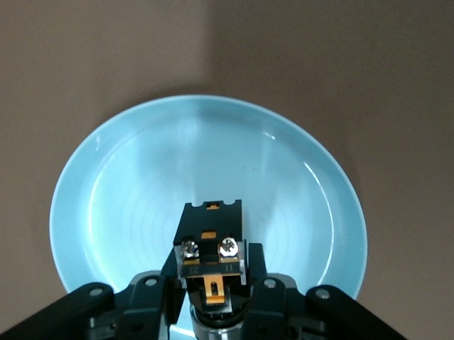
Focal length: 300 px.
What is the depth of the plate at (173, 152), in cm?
16.6
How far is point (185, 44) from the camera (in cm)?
16.1
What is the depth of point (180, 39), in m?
0.16
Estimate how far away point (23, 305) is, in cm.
22.0
